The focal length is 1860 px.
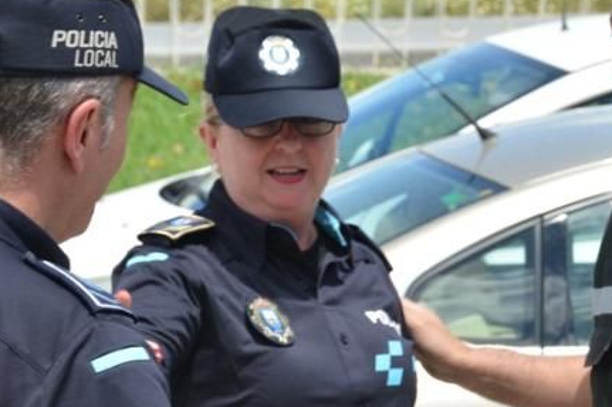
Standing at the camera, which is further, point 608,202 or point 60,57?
point 608,202

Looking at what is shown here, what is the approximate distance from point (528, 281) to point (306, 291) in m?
1.54

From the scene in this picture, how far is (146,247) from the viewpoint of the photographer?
10.4 ft

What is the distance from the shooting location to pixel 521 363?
3.39 meters

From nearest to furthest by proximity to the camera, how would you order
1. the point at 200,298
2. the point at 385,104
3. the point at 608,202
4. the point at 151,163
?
the point at 200,298 → the point at 608,202 → the point at 385,104 → the point at 151,163

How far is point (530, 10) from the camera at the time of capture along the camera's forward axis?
50.3 ft

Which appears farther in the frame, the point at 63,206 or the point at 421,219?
the point at 421,219

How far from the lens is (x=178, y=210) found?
20.1ft

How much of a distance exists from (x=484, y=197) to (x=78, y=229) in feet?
8.56

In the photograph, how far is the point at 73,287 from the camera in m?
2.11

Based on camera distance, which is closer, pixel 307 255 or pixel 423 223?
pixel 307 255

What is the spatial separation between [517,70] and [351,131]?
636mm

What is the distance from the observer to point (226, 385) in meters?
3.04

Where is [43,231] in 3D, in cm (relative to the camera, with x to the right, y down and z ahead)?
(-30, 3, 215)

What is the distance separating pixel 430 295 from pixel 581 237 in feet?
1.32

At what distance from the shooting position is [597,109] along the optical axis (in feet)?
17.6

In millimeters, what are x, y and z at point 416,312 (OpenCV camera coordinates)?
(203, 200, 3389)

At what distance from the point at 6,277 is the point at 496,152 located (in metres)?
3.05

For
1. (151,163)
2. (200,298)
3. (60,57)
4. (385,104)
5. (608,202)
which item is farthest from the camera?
(151,163)

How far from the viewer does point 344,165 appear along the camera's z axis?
21.4 ft

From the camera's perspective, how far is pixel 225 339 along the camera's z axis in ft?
9.96

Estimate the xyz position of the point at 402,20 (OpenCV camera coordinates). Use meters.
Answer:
(0.77, -1.46, 14.94)

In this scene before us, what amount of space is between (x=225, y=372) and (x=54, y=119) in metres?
0.98
